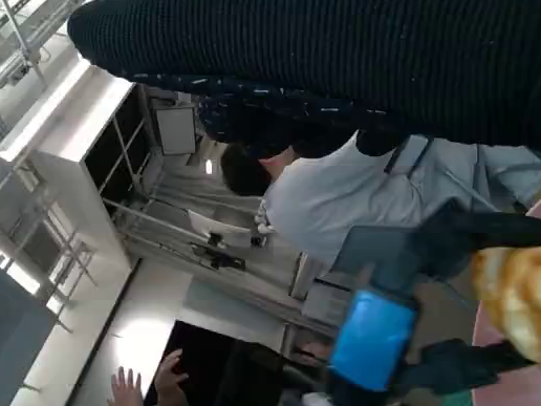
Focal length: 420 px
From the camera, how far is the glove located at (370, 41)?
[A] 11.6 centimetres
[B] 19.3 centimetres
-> [A] 11.6 centimetres
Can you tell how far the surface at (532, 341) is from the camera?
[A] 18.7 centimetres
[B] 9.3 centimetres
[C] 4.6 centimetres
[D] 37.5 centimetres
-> [A] 18.7 centimetres
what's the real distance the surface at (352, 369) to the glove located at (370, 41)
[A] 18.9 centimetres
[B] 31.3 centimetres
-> [A] 18.9 centimetres
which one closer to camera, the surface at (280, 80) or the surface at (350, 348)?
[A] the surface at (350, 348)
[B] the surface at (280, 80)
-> [B] the surface at (280, 80)
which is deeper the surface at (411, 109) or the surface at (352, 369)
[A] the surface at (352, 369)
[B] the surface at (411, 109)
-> [A] the surface at (352, 369)
